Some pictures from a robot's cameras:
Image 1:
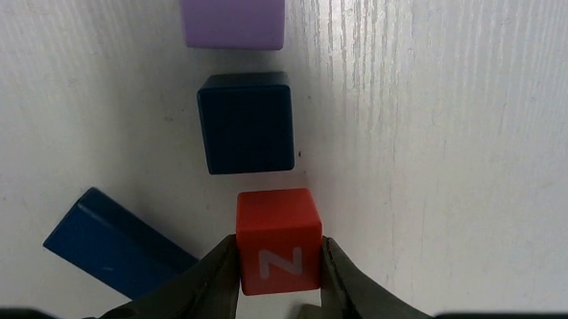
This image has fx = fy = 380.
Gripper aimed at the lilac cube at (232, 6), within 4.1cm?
No
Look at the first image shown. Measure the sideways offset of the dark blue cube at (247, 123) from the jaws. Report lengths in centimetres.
Left by 1.0cm
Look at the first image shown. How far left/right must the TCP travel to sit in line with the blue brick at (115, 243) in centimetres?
Left by 7.0cm
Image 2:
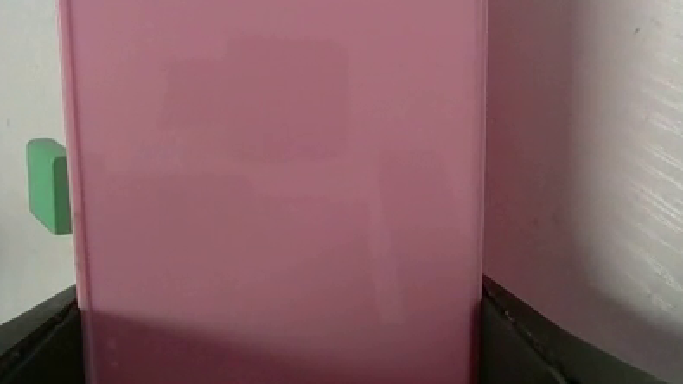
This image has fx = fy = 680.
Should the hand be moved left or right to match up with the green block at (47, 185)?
Left
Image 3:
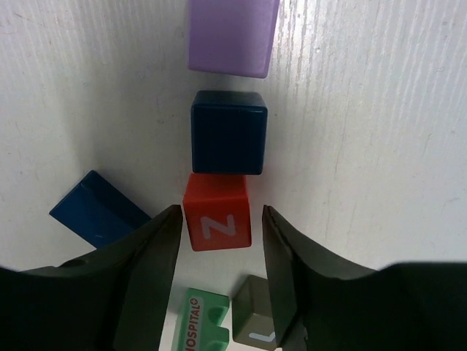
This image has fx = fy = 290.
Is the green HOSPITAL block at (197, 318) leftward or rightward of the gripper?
Left
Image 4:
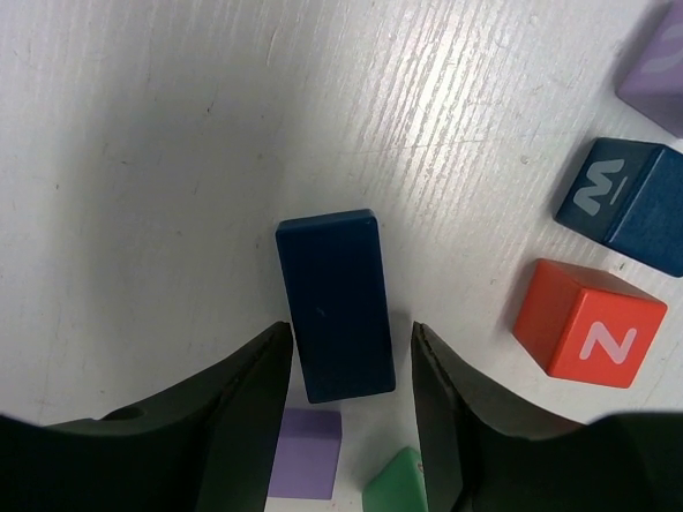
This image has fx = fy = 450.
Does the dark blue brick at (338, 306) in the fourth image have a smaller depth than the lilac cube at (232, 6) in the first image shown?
No
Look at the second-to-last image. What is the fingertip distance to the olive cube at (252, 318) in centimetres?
6.7cm
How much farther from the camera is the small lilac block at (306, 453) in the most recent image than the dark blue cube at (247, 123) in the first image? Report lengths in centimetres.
3.4cm
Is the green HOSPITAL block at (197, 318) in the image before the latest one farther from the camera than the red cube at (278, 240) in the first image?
Yes
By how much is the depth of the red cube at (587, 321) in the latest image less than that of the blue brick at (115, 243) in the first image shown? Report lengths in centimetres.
2.7cm
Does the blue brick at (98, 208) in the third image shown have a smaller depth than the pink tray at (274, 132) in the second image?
No
